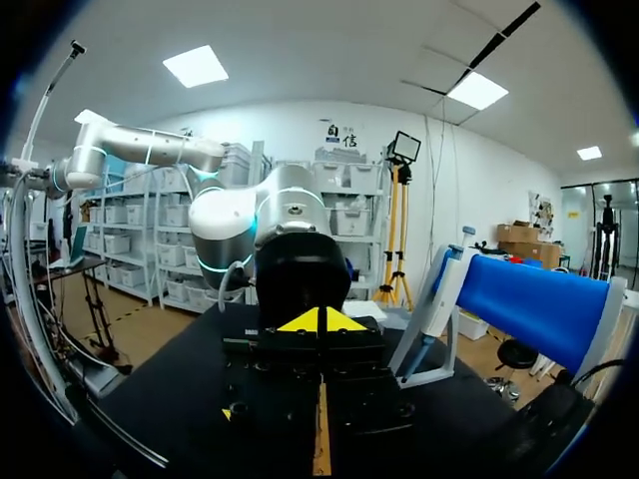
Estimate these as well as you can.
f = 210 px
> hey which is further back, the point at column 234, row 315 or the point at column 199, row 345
point at column 234, row 315
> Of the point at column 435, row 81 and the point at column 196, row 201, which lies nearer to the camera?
point at column 196, row 201
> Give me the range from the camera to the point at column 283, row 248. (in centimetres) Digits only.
13.2
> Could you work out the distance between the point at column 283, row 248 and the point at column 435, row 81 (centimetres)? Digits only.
250.5
